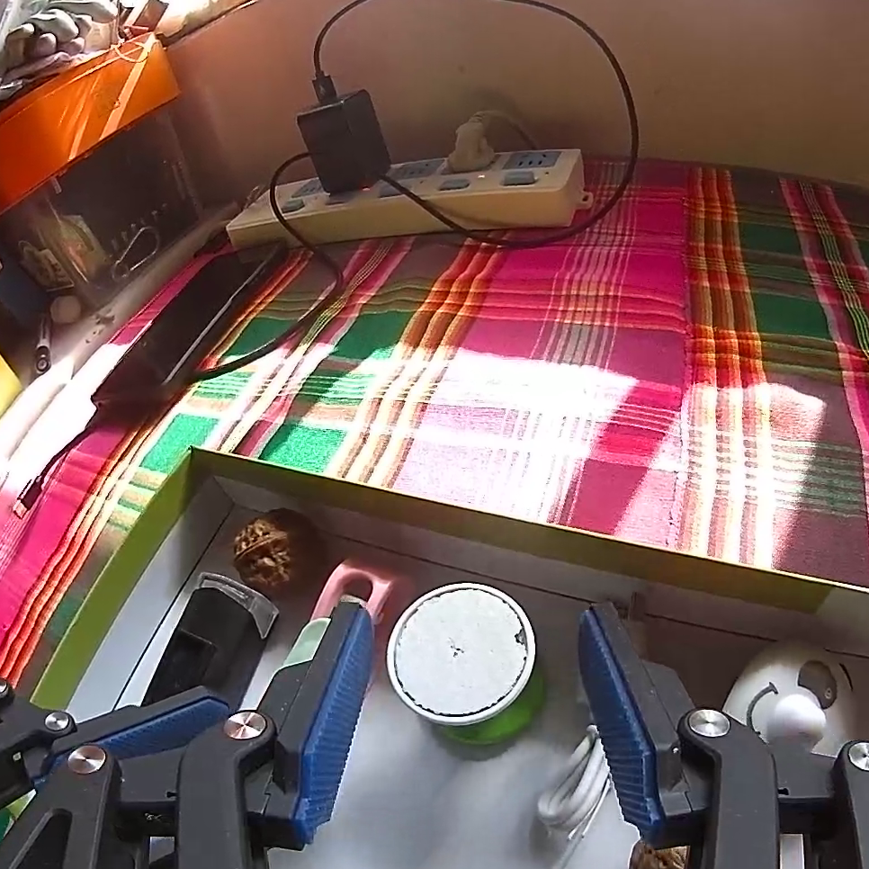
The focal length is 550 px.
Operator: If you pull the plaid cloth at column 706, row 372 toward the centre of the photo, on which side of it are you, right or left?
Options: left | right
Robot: left
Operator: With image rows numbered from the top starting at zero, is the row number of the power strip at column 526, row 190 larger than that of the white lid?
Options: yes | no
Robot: no
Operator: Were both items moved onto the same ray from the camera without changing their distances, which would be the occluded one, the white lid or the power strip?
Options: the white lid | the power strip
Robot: the power strip
